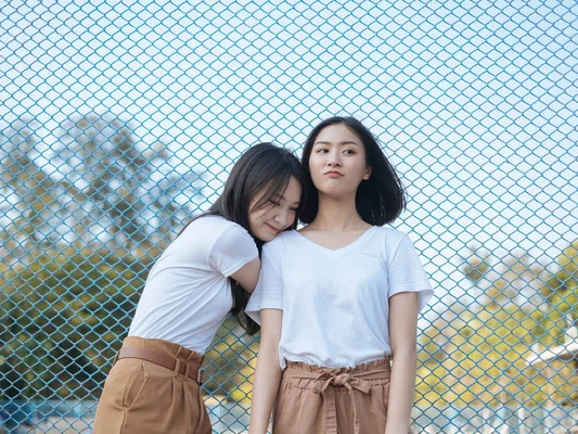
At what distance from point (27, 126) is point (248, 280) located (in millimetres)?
2136

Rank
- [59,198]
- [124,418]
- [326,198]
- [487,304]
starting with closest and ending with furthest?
[124,418] < [326,198] < [487,304] < [59,198]

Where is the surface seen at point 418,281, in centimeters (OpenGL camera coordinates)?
(44, -22, -233)

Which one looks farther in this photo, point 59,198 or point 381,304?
point 59,198

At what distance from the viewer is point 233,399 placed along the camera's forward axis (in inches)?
128

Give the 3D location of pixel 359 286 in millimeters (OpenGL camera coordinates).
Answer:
(241, -239, -2311)

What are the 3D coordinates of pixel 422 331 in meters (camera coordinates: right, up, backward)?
(0.63, -0.54, -3.22)

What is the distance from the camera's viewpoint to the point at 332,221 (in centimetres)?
255

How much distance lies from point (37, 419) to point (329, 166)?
323cm

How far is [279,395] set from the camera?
2347 mm

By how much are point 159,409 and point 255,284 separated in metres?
0.54

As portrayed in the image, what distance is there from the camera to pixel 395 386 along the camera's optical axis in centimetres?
222

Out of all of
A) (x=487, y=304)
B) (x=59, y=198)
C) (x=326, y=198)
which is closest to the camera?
(x=326, y=198)

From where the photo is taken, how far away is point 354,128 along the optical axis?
8.38 ft

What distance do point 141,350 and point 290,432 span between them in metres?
0.57

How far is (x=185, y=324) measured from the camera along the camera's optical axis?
2.30 meters

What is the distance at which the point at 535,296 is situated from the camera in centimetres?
330

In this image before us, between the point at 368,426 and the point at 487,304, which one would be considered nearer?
the point at 368,426

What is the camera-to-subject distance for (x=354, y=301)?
2305mm

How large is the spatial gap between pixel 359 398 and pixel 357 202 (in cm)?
86

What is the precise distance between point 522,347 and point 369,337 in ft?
83.3

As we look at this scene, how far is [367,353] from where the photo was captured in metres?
2.27

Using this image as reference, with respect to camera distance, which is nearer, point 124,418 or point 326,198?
point 124,418
